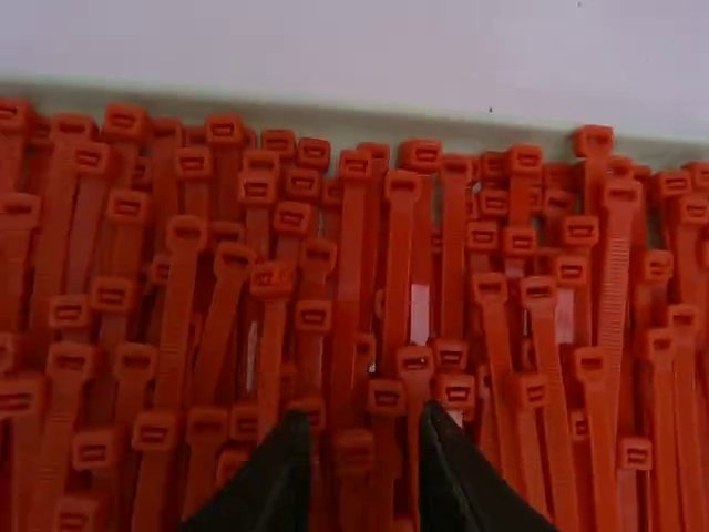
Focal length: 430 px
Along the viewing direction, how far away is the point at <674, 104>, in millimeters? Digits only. 147
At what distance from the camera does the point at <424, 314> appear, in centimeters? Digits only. 11.4
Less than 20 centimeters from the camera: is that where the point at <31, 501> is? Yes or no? Yes
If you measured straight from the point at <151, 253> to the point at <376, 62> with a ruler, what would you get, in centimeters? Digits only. 8.7
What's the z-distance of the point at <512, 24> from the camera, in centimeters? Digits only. 14.4
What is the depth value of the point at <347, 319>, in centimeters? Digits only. 10.8
